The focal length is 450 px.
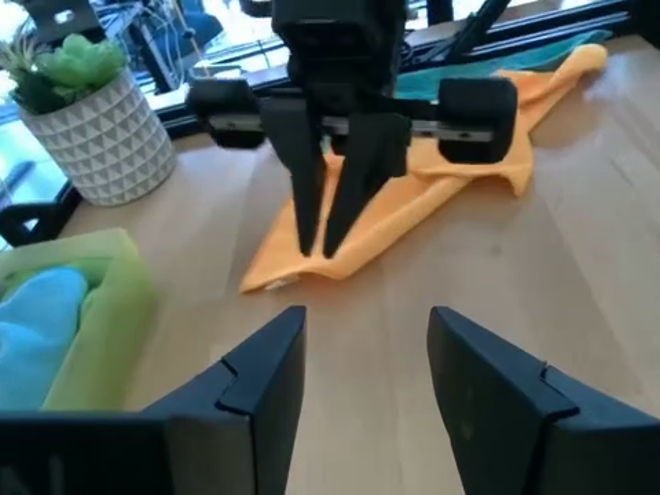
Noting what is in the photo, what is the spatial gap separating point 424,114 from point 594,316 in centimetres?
17.6

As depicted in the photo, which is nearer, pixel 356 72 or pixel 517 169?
pixel 356 72

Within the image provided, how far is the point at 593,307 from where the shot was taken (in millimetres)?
296

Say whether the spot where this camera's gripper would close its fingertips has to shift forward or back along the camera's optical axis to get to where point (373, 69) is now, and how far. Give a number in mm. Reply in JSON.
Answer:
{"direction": "forward", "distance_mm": 136}

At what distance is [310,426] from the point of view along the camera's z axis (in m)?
0.286

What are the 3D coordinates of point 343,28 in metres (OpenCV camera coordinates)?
(0.006, -0.104, 0.211)

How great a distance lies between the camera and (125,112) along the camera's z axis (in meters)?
0.495

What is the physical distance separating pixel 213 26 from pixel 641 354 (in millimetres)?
2725

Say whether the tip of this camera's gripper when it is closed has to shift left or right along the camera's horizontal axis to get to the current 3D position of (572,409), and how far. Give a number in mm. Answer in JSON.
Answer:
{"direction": "right", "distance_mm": 22}

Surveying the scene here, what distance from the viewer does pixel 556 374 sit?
0.067 meters

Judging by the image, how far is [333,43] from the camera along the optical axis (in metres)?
0.229

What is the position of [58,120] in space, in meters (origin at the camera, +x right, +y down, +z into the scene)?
(-0.285, -0.133, 0.465)

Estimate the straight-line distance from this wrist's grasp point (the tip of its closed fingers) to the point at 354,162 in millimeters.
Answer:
145

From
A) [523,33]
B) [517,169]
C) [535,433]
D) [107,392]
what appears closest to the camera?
[535,433]

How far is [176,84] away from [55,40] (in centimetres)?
59.3

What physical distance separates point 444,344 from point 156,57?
2220 mm

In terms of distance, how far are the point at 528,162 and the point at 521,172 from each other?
19mm

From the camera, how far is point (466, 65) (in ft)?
1.752

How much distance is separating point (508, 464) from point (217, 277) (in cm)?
36.7

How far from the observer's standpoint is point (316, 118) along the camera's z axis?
0.851 feet

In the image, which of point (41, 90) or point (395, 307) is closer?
point (395, 307)

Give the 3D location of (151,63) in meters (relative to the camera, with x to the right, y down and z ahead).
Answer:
(-0.797, -0.821, 1.987)

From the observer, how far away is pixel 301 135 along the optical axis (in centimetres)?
24.6

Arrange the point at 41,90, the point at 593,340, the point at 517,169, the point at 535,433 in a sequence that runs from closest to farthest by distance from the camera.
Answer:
1. the point at 535,433
2. the point at 593,340
3. the point at 517,169
4. the point at 41,90

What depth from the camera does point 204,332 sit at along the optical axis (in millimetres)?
367

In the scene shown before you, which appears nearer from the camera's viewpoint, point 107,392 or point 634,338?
point 634,338

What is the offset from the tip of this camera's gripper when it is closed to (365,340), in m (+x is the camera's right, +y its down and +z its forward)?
(0.015, 0.047, 0.214)
